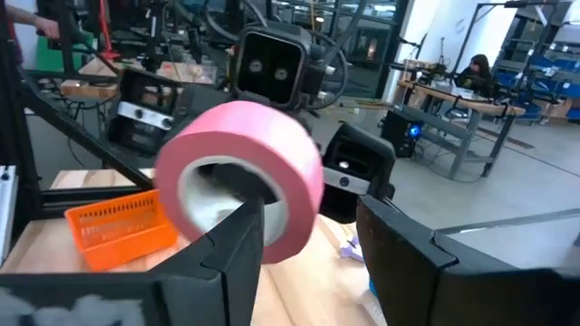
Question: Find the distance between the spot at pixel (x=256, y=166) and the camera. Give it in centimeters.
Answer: 11.1 cm

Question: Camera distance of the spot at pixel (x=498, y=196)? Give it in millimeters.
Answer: 2880 mm

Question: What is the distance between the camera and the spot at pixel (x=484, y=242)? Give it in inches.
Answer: 84.3 in

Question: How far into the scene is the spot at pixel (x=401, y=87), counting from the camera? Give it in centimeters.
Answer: 356.8 cm

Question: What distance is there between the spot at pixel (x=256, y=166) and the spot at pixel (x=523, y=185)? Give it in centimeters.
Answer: 400.5 cm

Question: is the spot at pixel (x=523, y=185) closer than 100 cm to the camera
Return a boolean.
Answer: false

